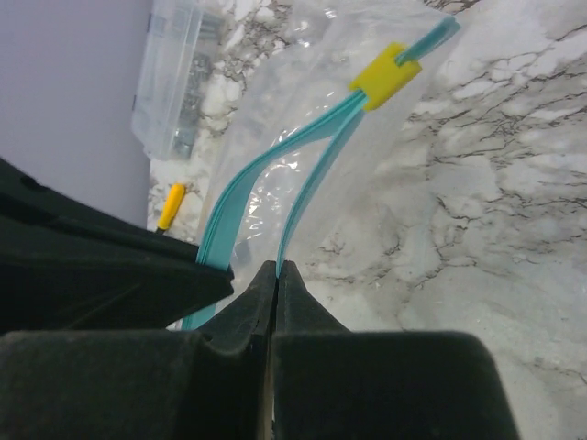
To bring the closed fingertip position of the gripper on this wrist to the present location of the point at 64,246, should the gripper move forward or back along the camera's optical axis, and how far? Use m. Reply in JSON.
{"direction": "back", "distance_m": 0.032}

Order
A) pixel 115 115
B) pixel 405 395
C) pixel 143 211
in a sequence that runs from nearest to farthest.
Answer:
pixel 405 395, pixel 115 115, pixel 143 211

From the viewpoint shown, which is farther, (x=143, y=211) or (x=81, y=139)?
(x=143, y=211)

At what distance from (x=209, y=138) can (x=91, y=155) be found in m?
0.270

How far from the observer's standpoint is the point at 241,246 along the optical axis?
0.400m

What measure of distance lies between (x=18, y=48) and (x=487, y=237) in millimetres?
668

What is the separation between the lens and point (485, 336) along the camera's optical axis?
0.222 meters

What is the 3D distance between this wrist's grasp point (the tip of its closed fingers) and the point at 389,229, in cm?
14.7

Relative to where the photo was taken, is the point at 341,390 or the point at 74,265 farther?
the point at 74,265

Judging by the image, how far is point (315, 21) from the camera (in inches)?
13.07

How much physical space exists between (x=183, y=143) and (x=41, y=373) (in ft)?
1.660

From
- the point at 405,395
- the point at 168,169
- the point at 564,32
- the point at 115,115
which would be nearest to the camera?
the point at 405,395

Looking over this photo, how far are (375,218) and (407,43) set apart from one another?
13.2cm

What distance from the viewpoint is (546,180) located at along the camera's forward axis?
0.655 ft

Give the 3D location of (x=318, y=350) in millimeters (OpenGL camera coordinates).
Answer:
(2, -12, -33)

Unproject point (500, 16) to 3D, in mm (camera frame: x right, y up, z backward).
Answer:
(125, 125, -217)

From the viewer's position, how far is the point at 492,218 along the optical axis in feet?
0.722

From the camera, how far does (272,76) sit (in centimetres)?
37.7

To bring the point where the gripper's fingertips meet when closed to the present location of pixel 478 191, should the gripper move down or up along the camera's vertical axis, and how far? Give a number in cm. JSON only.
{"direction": "up", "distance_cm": 3.9}

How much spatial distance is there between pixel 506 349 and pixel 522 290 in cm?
3.8

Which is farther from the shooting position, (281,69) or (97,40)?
(97,40)

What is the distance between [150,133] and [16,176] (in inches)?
16.54

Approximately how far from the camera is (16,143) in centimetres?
53.8

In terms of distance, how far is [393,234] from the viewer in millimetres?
271

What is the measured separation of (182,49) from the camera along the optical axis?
448 mm

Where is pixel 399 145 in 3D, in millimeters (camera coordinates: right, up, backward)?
(77, 57, -268)

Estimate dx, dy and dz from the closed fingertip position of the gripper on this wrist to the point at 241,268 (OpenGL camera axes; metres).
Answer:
(-0.055, -0.032, -0.255)
